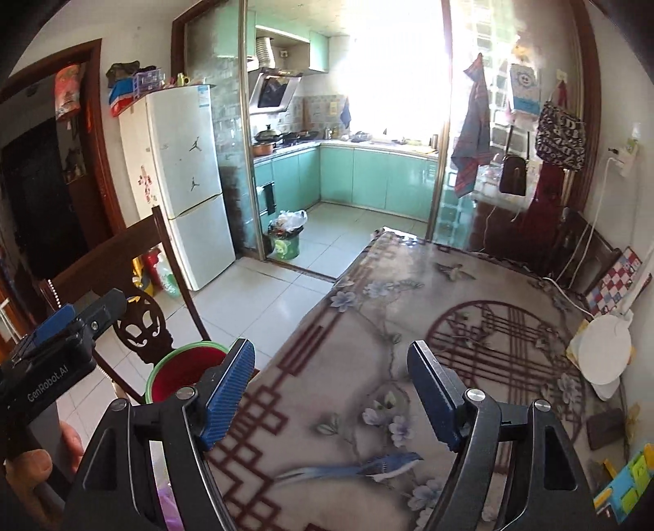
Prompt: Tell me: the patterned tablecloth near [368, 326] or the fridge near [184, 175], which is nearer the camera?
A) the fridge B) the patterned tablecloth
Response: B) the patterned tablecloth

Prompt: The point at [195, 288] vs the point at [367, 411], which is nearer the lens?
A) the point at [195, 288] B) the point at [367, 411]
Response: B) the point at [367, 411]

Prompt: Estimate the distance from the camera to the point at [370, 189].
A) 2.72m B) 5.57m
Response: A) 2.72m

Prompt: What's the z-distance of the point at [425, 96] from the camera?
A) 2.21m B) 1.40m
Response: A) 2.21m

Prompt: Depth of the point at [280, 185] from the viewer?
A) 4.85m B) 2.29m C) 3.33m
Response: B) 2.29m

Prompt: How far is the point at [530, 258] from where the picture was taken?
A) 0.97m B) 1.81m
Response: A) 0.97m

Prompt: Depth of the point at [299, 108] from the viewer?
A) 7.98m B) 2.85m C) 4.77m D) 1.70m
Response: B) 2.85m

